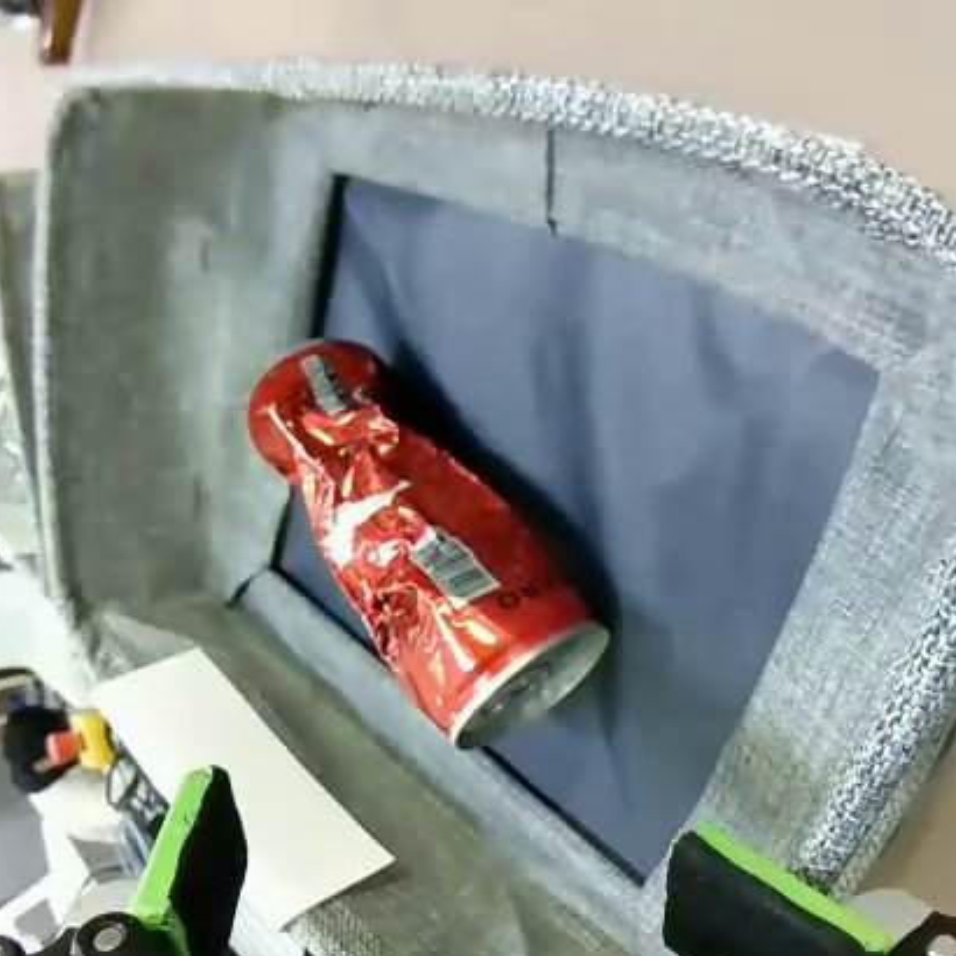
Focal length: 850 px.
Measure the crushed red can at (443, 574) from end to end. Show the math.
True size ~ 13.0 cm
Endpoints: (287, 357), (540, 709)
Apparent size = sqrt((540 - 287)**2 + (709 - 357)**2) = 433 px
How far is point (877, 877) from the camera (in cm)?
18.0
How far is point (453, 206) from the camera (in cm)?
24.0
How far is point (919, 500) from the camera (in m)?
0.152
